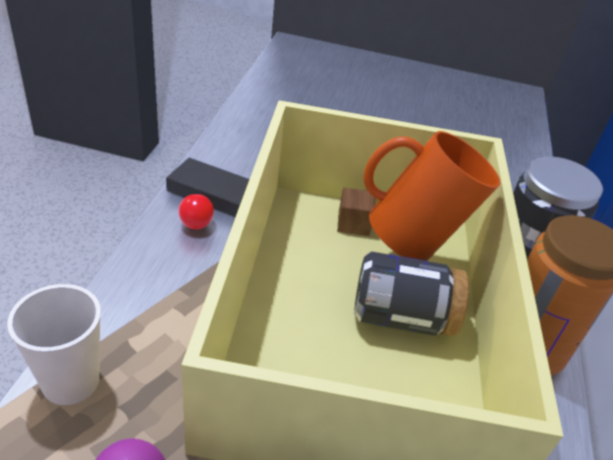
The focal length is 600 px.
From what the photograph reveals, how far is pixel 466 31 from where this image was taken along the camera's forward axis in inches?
41.55

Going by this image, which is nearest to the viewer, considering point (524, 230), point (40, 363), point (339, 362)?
point (40, 363)

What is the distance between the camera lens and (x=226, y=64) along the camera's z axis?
277.3cm

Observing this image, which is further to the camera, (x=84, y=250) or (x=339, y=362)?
(x=84, y=250)

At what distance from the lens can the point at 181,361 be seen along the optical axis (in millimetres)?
552

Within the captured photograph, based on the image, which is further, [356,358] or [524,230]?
[524,230]

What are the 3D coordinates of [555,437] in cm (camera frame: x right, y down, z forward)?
(16.7, 13.9, 40.1)

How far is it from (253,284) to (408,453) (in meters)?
0.256

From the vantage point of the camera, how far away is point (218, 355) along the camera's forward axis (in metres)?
0.509

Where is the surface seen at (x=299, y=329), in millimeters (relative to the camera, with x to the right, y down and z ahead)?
(-7, 99, 592)

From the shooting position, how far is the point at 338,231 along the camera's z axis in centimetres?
70.9

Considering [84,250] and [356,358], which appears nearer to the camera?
[356,358]

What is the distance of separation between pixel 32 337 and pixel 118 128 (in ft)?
5.514

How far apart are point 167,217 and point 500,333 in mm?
390

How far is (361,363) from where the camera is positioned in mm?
570

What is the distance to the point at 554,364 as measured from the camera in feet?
1.864

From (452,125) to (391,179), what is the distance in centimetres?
26.6

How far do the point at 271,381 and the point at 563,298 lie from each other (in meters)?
0.271

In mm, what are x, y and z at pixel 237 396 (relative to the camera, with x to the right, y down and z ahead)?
(-49, 118, 422)

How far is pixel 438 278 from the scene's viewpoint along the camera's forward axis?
1.860ft

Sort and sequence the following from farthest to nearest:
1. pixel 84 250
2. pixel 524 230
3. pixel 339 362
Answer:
1. pixel 84 250
2. pixel 524 230
3. pixel 339 362

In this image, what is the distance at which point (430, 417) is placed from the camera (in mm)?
406

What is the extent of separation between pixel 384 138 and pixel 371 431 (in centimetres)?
37.1
